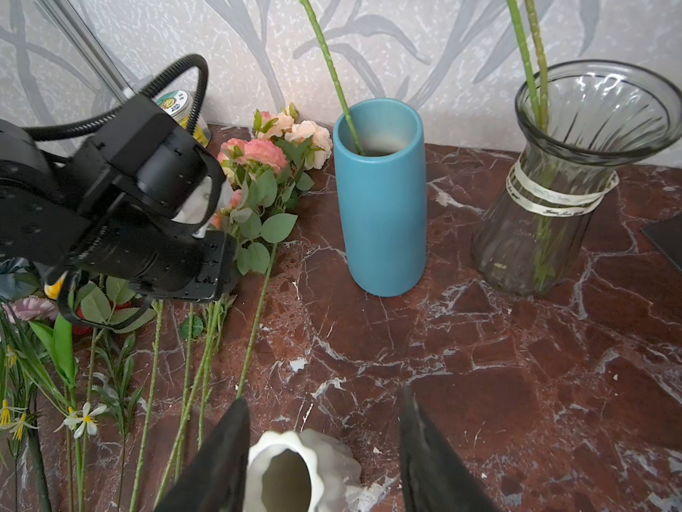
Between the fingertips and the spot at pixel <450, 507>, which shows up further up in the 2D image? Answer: the fingertips
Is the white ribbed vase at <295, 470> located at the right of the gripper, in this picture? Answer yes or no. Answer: no
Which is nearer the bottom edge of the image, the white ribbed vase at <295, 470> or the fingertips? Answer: the white ribbed vase at <295, 470>
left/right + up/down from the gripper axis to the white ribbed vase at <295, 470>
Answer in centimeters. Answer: left: 1.7 cm, then down: 11.8 cm
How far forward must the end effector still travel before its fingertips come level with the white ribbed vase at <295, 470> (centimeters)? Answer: roughly 4.9 cm
